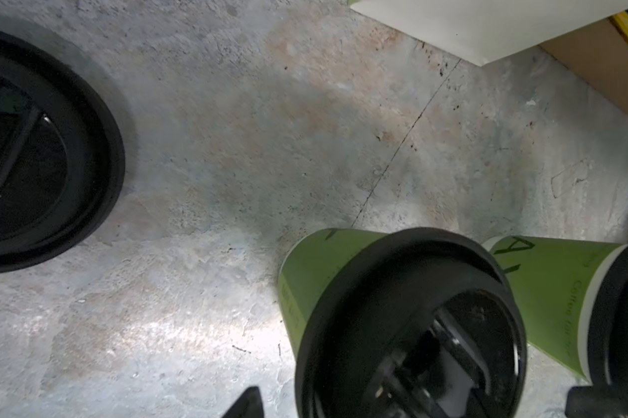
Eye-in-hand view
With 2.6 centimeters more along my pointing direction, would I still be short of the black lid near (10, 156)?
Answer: yep
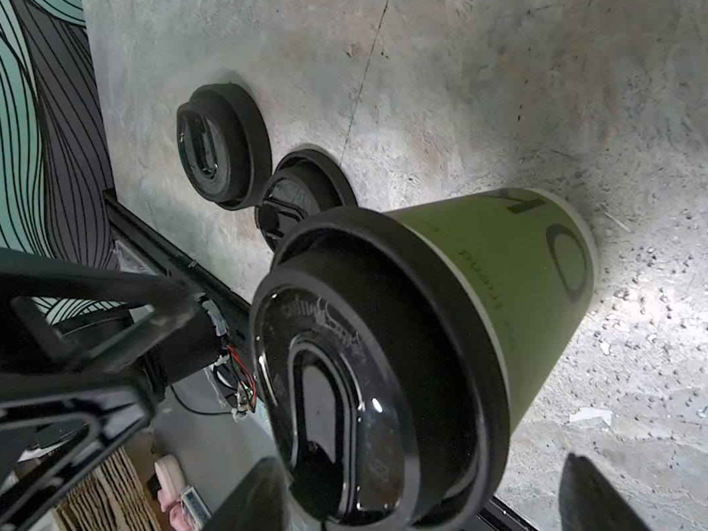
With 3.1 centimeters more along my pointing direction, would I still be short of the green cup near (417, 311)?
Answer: nope
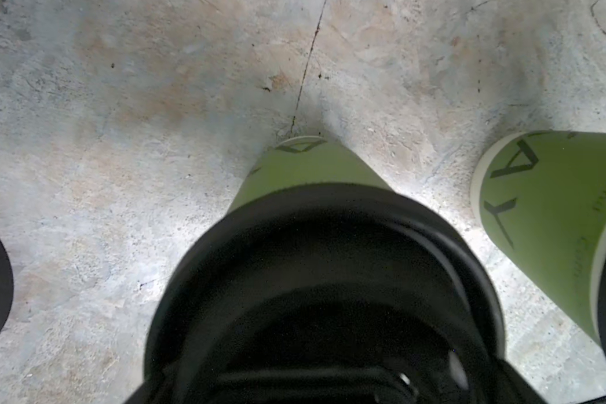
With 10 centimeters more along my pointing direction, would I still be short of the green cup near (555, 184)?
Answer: nope
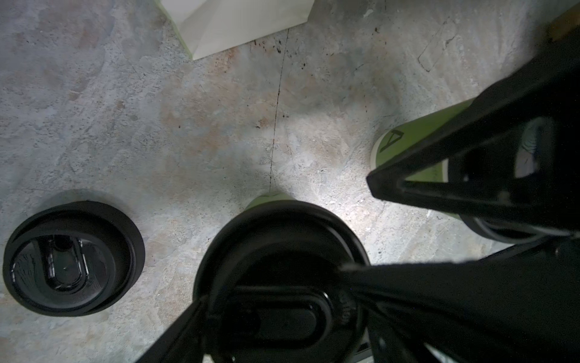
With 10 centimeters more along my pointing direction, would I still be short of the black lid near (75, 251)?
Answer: nope
